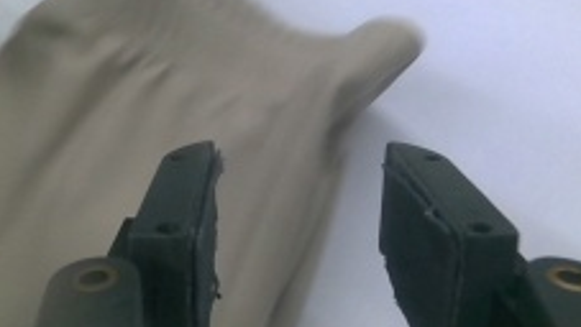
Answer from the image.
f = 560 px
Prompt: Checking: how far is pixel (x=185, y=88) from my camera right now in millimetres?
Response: Estimated at 204 millimeters.

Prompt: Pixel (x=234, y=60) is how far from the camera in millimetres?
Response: I'd say 212 millimeters.

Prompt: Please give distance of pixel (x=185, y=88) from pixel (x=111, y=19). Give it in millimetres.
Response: Approximately 48 millimeters.

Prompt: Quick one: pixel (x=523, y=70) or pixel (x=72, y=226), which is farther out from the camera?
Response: Pixel (x=523, y=70) is farther.

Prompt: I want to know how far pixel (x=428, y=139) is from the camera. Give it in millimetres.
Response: It's roughly 192 millimeters from the lens.

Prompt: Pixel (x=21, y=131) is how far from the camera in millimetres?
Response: 192 millimeters, roughly.

